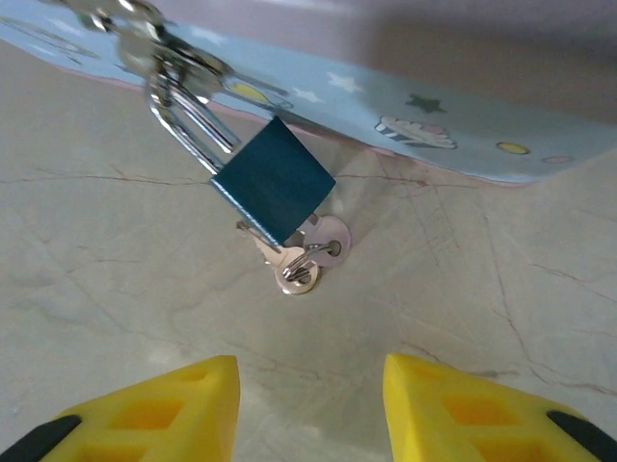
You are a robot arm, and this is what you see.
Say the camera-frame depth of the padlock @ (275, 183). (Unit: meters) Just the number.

0.094

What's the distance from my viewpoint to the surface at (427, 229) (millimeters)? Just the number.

104

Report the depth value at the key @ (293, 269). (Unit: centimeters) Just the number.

11.2

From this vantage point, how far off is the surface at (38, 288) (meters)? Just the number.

0.135

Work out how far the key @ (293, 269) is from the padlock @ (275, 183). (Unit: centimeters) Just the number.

3.0

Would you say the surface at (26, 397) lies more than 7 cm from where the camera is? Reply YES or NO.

YES

